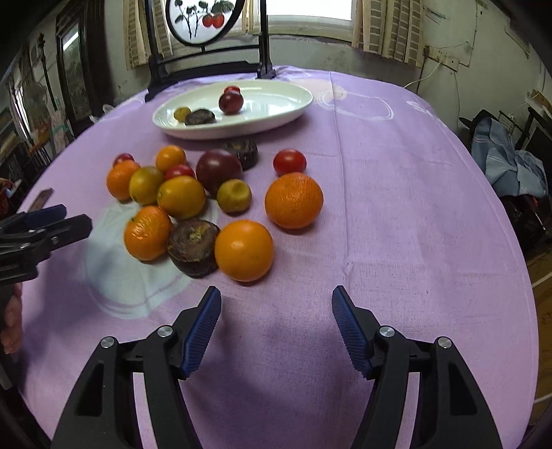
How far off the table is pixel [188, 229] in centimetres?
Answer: 1.9 cm
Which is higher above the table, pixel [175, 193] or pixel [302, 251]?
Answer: Pixel [175, 193]
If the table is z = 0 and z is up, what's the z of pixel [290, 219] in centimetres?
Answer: 1.6 cm
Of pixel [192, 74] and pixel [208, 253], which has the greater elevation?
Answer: Pixel [192, 74]
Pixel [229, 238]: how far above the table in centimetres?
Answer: 3.0 cm
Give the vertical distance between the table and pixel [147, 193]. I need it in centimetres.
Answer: 1.9 cm
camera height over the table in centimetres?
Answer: 13.0 cm
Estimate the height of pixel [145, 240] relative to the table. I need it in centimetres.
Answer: 2.3 cm
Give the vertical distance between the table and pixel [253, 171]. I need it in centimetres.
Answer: 0.0 cm
